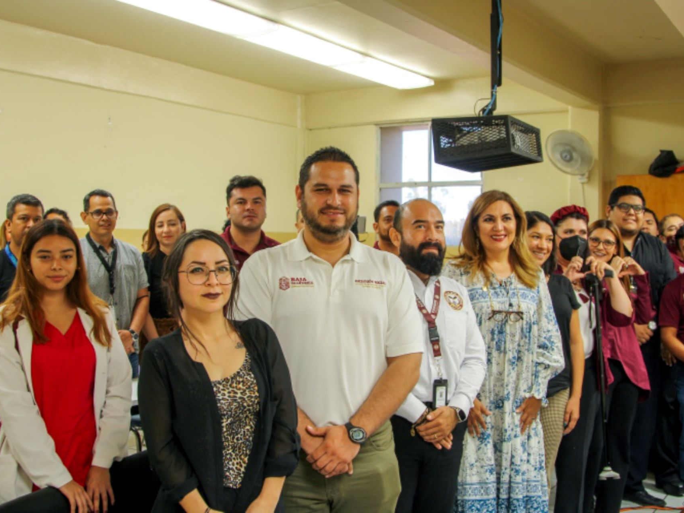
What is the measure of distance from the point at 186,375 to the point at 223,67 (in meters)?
6.84

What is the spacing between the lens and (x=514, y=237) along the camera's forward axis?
292cm

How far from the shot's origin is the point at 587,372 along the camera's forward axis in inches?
129

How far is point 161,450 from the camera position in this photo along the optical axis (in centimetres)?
172

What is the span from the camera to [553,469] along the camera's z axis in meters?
3.03

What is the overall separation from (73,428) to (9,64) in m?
5.23

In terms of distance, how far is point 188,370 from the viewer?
5.81ft

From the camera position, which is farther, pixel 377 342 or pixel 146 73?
pixel 146 73

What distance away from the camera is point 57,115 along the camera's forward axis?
22.0 feet

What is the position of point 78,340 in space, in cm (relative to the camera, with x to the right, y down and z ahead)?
(-90, 29, 230)

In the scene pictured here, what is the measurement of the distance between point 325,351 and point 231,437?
0.41m

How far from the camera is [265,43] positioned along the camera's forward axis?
6351 millimetres

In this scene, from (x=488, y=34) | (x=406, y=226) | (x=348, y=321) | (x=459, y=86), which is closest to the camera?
(x=348, y=321)

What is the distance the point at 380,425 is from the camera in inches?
81.8

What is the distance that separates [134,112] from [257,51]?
153 centimetres

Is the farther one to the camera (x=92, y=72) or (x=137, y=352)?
(x=92, y=72)

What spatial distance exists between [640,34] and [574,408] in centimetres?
476

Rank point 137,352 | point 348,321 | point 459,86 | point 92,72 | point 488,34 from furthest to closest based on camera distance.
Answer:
point 459,86 → point 92,72 → point 488,34 → point 137,352 → point 348,321

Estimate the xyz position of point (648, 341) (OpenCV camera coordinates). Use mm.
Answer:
(1974, 547, 4337)

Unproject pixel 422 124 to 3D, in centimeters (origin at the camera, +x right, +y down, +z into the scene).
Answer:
(107, -176, 892)

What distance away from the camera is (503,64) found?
18.1 feet

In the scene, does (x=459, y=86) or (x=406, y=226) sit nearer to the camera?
(x=406, y=226)

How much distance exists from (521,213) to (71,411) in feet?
6.44
